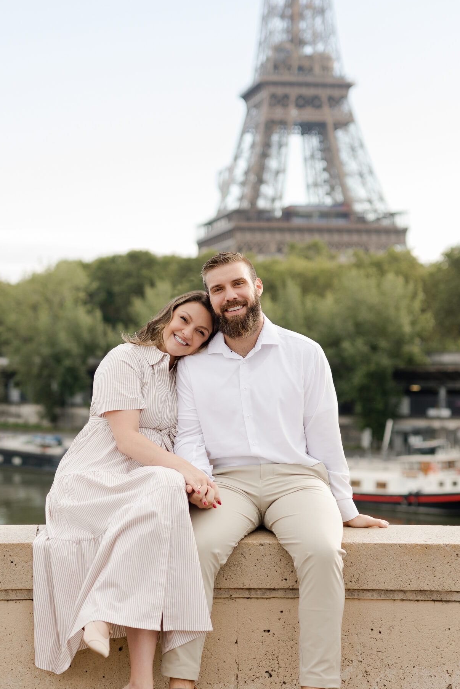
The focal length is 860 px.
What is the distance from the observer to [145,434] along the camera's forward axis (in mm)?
3288

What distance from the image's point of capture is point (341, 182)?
2585 inches

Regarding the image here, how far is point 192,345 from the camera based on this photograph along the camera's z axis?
11.2ft

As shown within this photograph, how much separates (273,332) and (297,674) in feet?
4.16

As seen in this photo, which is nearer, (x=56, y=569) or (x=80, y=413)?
(x=56, y=569)

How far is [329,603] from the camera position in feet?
9.33

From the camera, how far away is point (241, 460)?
333 cm

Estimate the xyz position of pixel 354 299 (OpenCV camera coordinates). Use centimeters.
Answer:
(582, -213, 4041)

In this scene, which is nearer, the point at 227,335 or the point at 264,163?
the point at 227,335

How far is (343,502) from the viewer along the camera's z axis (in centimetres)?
337

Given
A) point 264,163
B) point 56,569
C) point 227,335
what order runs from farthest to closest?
point 264,163 → point 227,335 → point 56,569

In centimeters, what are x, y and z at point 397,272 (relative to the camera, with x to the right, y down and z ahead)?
(945, -408, 4890)

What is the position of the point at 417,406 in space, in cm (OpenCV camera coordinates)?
(922, 307, 4265)

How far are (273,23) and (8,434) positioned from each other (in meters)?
43.7

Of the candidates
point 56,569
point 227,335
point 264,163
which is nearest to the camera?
point 56,569

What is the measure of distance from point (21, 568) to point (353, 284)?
38405mm

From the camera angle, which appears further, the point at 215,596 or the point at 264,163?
the point at 264,163

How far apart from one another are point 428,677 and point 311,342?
1.31 meters

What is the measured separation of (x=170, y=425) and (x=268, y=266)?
154 feet

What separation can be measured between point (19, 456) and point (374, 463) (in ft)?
53.9

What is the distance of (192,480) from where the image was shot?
302 centimetres

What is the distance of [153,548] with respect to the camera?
2.80 m

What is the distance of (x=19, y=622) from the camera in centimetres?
299
